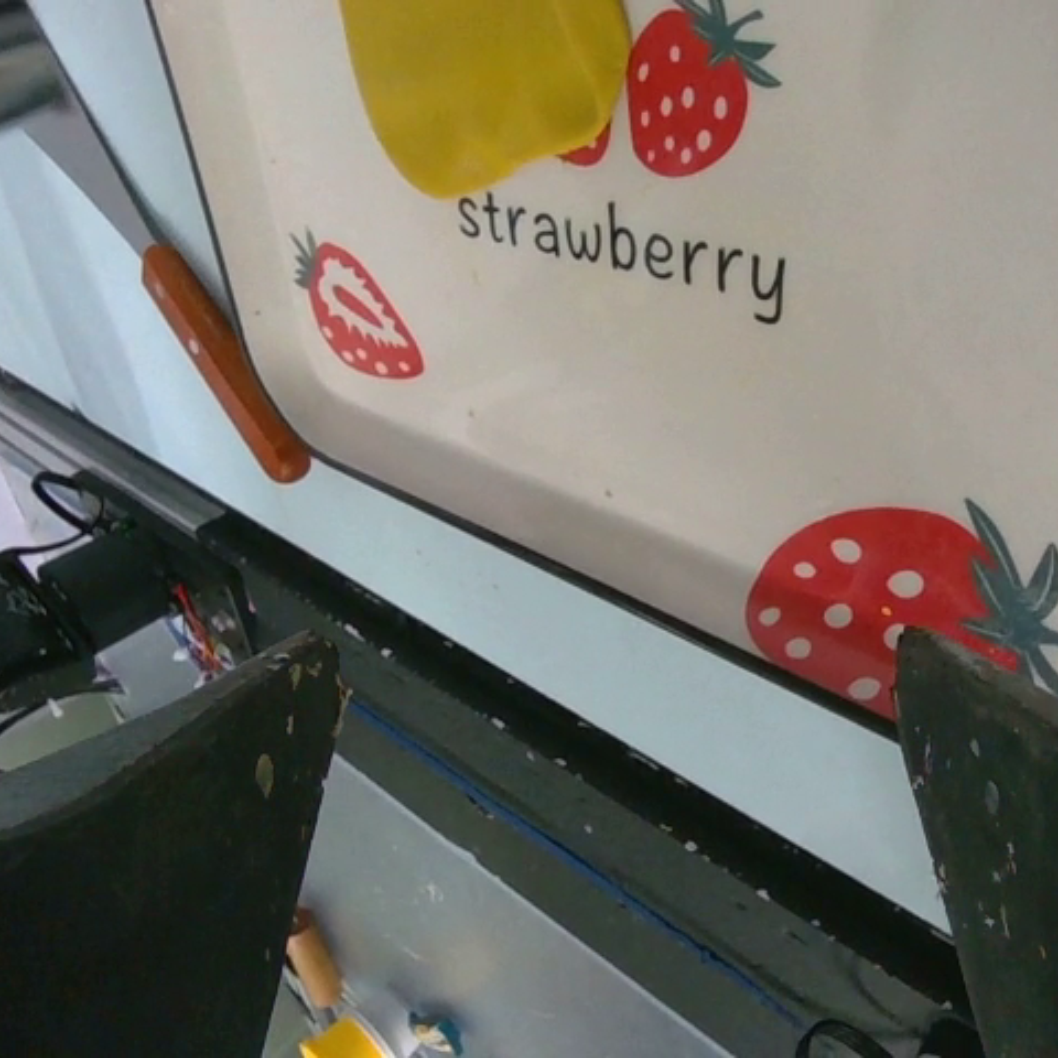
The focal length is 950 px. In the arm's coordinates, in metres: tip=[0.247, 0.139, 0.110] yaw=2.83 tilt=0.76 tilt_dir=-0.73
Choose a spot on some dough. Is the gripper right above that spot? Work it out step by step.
Dough: at (481, 78)
Where the gripper would land: (903, 424)
Offset right in the picture ≈ -0.121 m
Offset up in the picture ≈ 0.059 m
Picture right, in the arm's axes = (cos(yaw), sin(yaw)) = (cos(2.83), sin(2.83)) = (-0.952, 0.307)
Picture up, in the arm's axes = (-sin(yaw), cos(yaw)) = (-0.307, -0.952)
Move = offset right × picture right + offset up × picture up = -0.121 × (-0.952, 0.307) + 0.059 × (-0.307, -0.952) = (0.097, -0.093) m
New position = tip + move = (0.247, 0.139) + (0.097, -0.093) = (0.344, 0.046) m
Length of the move = √(0.097² + (-0.093)²) = 0.134 m
Lined up (within 0.02 m)? 0.134 ≥ 0.02, so no
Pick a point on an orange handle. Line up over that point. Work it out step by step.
Orange handle: at (225, 362)
Where the gripper would land: (903, 424)
Offset right in the picture ≈ -0.289 m
Offset up in the picture ≈ -0.066 m, after correcting for the viewing angle (in raw pixels, the point is above the landing spot)
Picture right, in the arm's axes = (cos(yaw), sin(yaw)) = (cos(2.83), sin(2.83)) = (-0.952, 0.307)
Picture up, in the arm's axes = (-sin(yaw), cos(yaw)) = (-0.307, -0.952)
Move = offset right × picture right + offset up × picture up = -0.289 × (-0.952, 0.307) + (-0.066) × (-0.307, -0.952) = (0.295, -0.026) m
New position = tip + move = (0.247, 0.139) + (0.295, -0.026) = (0.542, 0.113) m
Length of the move = √(0.295² + (-0.026)²) = 0.296 m
Lined up to begin with (within 0.02 m)? 0.296 ≥ 0.02, so no
